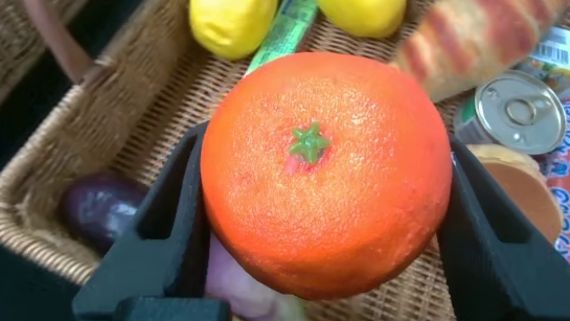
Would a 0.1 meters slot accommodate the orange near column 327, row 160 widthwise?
yes

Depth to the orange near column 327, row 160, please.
Around 8.4 centimeters.

